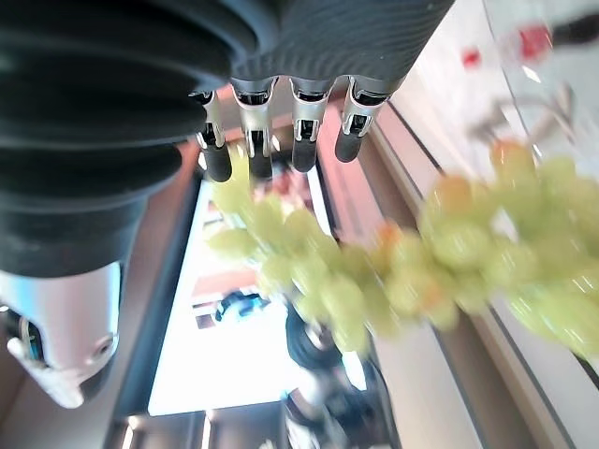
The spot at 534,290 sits 13 centimeters from the camera.
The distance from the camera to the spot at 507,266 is 13 centimeters.
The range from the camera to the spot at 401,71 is 8 centimeters.
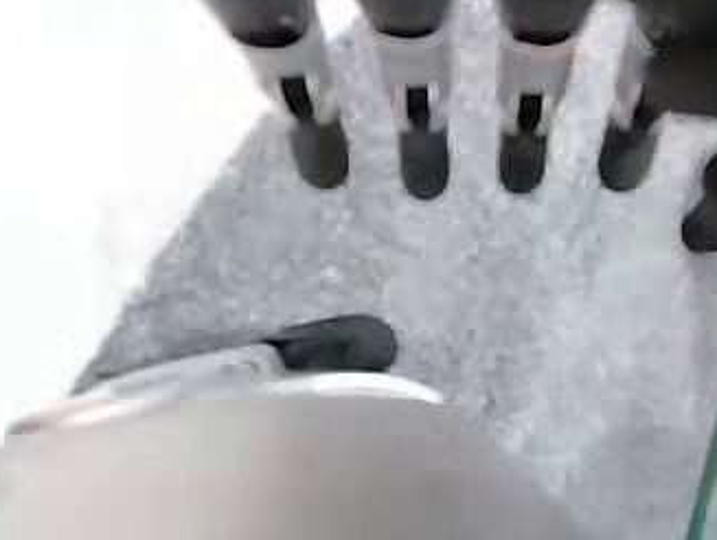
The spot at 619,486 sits 66 centimeters from the camera.
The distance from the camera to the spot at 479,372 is 66 centimeters.
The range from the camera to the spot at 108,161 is 68 centimeters.
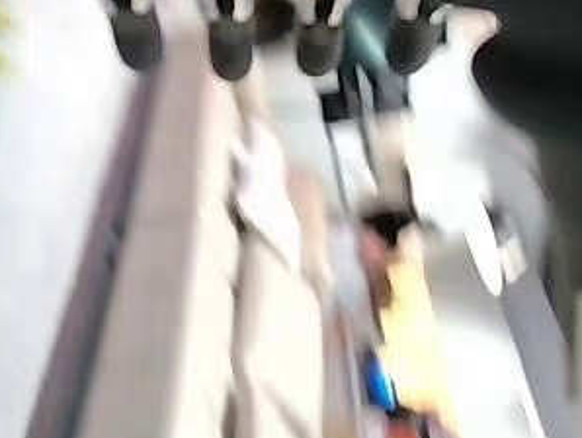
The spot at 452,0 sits 7 centimeters from the camera.
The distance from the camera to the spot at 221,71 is 16 centimeters.
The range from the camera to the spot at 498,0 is 7 centimeters.
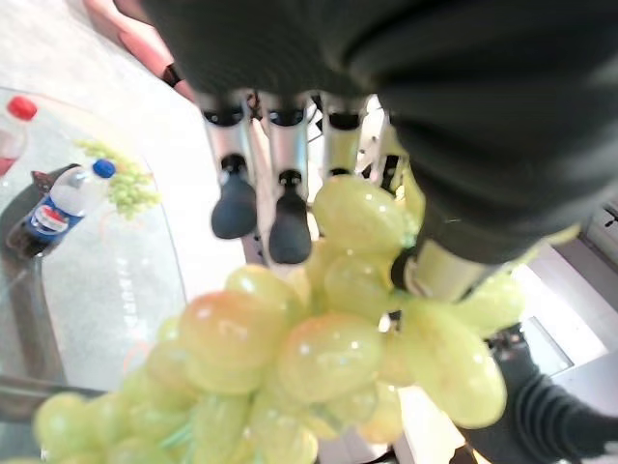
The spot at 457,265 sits 8 centimeters from the camera.
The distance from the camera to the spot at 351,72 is 6 centimeters.
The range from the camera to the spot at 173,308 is 73 centimeters.
